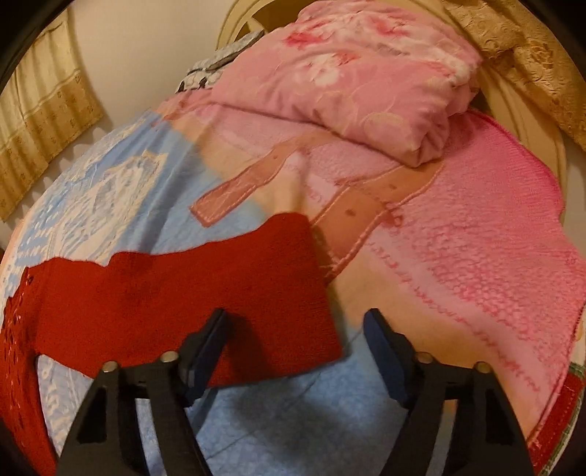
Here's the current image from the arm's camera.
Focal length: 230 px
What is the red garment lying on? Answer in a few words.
A patterned bed cover
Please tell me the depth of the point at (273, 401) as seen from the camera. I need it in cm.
Roughly 10.9 centimetres from the viewpoint.
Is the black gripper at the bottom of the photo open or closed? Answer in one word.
Open
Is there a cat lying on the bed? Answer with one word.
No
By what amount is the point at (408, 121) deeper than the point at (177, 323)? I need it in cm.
Estimated 4.3 centimetres.
